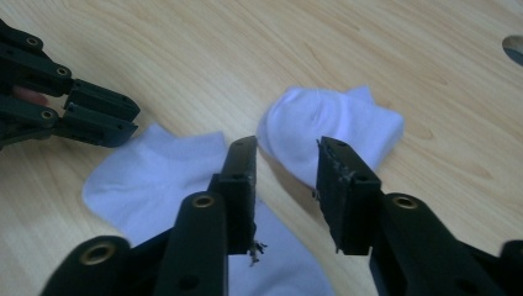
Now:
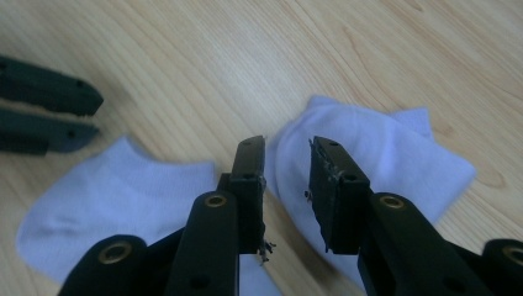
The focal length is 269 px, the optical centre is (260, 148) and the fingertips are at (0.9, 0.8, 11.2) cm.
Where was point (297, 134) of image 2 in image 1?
[280, 108]
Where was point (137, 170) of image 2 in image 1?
[166, 145]
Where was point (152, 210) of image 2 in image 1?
[179, 170]
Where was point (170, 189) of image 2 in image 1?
[192, 153]
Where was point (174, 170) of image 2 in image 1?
[193, 141]
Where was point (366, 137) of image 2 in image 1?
[328, 105]
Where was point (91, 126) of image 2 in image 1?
[132, 124]
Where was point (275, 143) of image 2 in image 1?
[264, 118]
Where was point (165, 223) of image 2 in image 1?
[191, 178]
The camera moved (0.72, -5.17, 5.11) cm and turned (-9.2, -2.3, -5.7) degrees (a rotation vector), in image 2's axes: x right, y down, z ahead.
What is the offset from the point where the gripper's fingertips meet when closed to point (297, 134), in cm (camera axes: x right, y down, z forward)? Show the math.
Same point in image 1: (280, 108)
Lens distortion: small
Corrected for the turn = (280, 108) rotated by (9.2, 2.3, 5.7) degrees = (298, 65)
Disparity in y = 65 - 134 = -69 px
Pixels from centre = 65 - 148 = -83 px
Depth = (focal length · move down - pixels from centre · move ahead) / disparity = (269 · (-5.17) - (-83) · 5.11) / (-69) = (-1390.73 - (-424.13)) / (-69) = -966.6 / (-69) = 14.0 cm
Right of the camera = (x - centre x) · depth / focal length = (297 - 260) · 14.0 / 269 = 1.9 cm
Down from the camera = (y - centre y) · depth / focal length = (134 - 148) · 14.0 / 269 = -0.7 cm
From the fingertips = (right, down, depth) - fingertips = (1.9, -0.7, 14.0) - (0.9, 0.8, 11.2) = (1.0, -1.5, 2.8) cm
Between the fingers? no
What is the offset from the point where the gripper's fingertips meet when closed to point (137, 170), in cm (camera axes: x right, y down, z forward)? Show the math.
Same point in image 1: (166, 145)
Lens distortion: small
Corrected for the turn = (166, 145) rotated by (9.2, 2.3, 5.7) degrees = (179, 93)
Disparity in y = 93 - 170 = -77 px
Pixels from centre = 93 - 148 = -55 px
Depth = (focal length · move down - pixels from centre · move ahead) / disparity = (269 · (-5.17) - (-55) · 5.11) / (-77) = (-1390.73 - (-281.05)) / (-77) = -1109.68 / (-77) = 14.4 cm
Right of the camera = (x - centre x) · depth / focal length = (137 - 260) · 14.4 / 269 = -6.6 cm
Down from the camera = (y - centre y) · depth / focal length = (170 - 148) · 14.4 / 269 = 1.2 cm
From the fingertips = (right, down, depth) - fingertips = (-6.6, 1.2, 14.4) - (0.9, 0.8, 11.2) = (-7.5, 0.4, 3.2) cm
Between the fingers? no
